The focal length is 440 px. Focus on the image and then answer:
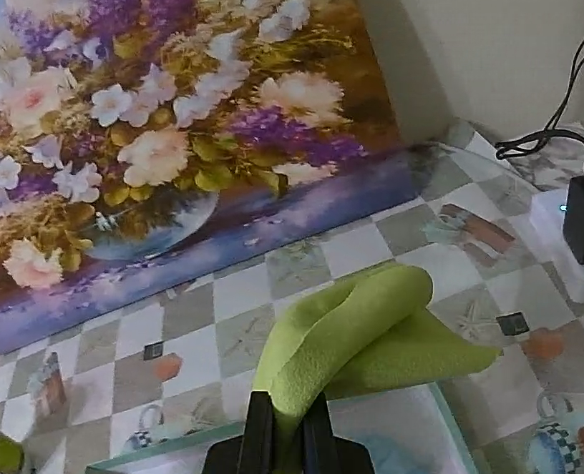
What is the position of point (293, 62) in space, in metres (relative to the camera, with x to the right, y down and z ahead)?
(0.002, -0.169, 0.402)

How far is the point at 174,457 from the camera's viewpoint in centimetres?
31.7

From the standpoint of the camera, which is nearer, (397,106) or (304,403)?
(304,403)

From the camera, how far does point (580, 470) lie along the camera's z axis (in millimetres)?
219

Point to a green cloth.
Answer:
(346, 335)

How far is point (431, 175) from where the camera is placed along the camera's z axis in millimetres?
492

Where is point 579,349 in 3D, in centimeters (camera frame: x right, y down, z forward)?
(22.7, 8.2, 28.4)

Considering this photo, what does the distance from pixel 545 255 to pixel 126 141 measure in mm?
420

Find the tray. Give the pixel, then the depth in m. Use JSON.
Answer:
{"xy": [449, 431], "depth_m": 0.263}

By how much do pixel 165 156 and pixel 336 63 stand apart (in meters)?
0.192

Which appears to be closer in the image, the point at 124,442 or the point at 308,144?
the point at 124,442

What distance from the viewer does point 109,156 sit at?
0.422 m

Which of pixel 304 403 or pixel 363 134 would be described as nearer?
pixel 304 403

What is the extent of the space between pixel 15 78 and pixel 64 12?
8.6cm

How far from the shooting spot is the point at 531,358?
29.4cm

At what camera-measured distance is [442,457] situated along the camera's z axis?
261 mm

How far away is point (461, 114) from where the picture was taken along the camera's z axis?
521mm

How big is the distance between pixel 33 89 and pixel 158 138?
14.9 centimetres

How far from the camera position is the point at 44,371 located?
1.510 feet
